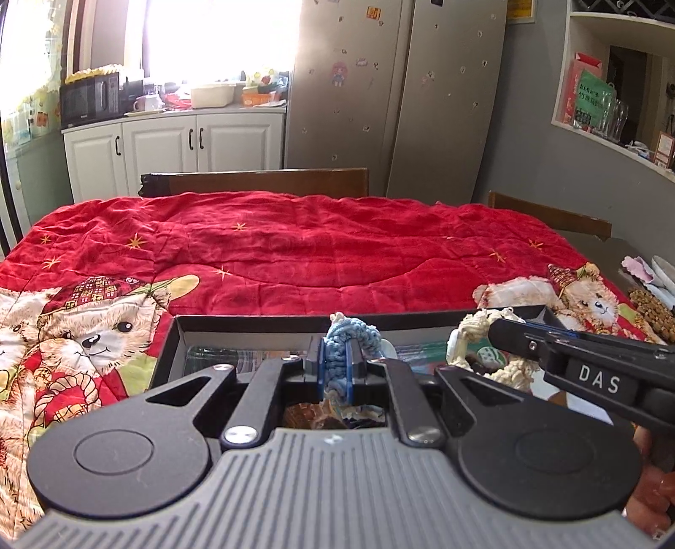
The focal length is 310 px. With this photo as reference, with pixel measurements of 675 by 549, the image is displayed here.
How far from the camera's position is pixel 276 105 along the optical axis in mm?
1443

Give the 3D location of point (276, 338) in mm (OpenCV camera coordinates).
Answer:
(-41, 49, 215)

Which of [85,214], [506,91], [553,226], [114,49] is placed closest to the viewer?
[85,214]

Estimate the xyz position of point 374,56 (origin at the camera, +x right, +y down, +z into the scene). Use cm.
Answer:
(15.6, -83.2, 102.4)

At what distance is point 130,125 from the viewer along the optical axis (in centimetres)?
128.2

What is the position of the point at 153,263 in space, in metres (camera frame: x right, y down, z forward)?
(-0.196, -0.006, 0.300)

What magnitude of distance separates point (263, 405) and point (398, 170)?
1.354 meters

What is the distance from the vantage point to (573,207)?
898 mm

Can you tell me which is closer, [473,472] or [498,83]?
[473,472]

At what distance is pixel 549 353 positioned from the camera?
114 millimetres

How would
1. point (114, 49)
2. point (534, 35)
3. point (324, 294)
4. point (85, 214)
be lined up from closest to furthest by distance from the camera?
point (324, 294), point (85, 214), point (534, 35), point (114, 49)

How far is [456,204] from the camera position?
1436 mm

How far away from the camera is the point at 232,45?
1519 mm

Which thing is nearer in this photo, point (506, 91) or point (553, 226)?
point (553, 226)

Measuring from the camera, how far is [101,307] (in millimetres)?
234

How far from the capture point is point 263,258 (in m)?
0.330

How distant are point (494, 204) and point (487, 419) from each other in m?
0.650

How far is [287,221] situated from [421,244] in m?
0.177

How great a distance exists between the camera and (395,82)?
3.599ft

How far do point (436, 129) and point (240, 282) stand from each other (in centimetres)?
124.3

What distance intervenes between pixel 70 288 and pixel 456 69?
4.761 feet

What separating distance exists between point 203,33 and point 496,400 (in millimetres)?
2221

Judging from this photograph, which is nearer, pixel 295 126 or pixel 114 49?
pixel 295 126
